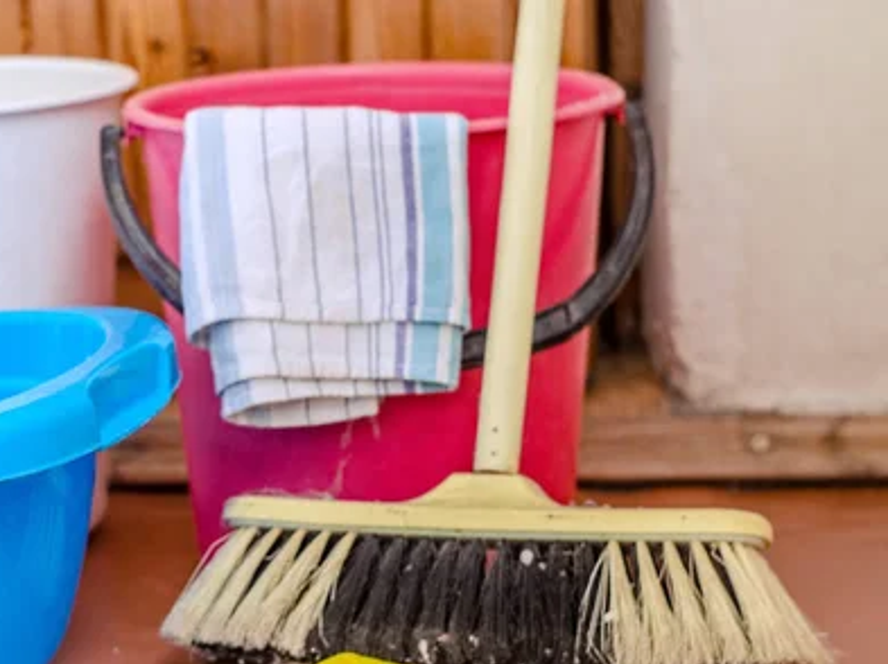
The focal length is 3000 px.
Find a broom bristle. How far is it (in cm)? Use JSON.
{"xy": [498, 606], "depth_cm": 162.8}
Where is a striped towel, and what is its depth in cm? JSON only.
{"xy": [324, 258], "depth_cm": 170.9}
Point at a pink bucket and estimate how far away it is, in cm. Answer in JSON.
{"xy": [401, 421], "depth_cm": 176.6}
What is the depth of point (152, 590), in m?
1.86
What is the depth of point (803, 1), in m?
1.92
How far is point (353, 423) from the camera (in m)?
1.77
